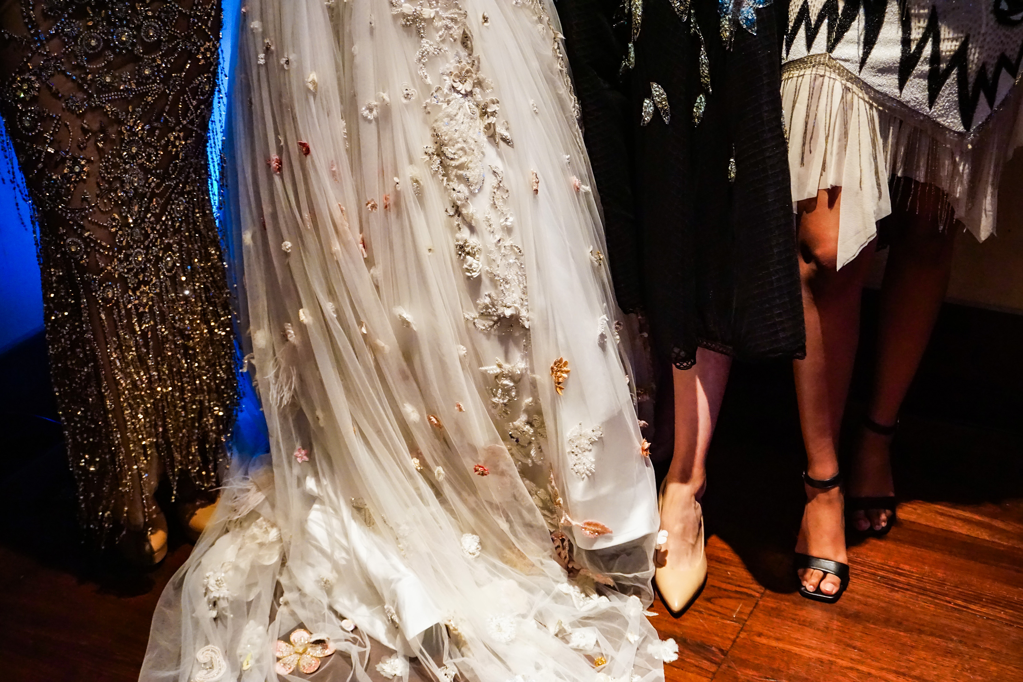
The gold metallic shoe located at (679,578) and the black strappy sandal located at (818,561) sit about 0.19 m from each other.
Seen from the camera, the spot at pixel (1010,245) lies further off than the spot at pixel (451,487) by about 0.33 m.
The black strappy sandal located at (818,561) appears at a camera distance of 1.44 m.
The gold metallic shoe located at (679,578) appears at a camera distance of 1.42 m.
